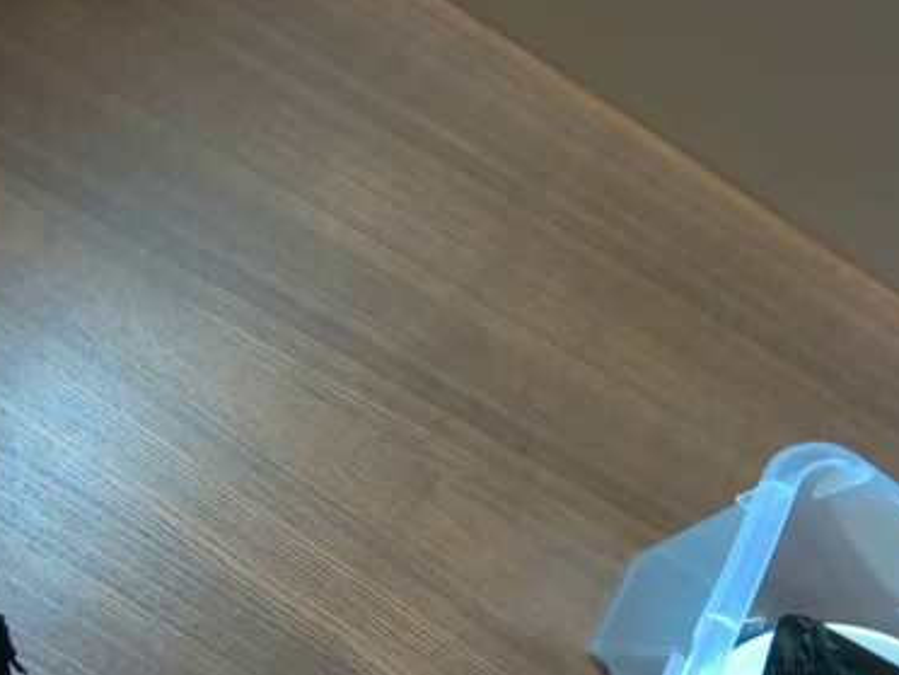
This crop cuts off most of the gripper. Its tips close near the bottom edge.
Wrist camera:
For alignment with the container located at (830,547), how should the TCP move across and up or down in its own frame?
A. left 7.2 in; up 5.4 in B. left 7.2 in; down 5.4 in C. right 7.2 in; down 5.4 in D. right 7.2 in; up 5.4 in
C. right 7.2 in; down 5.4 in
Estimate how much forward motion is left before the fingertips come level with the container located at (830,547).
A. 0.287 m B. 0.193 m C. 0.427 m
B. 0.193 m
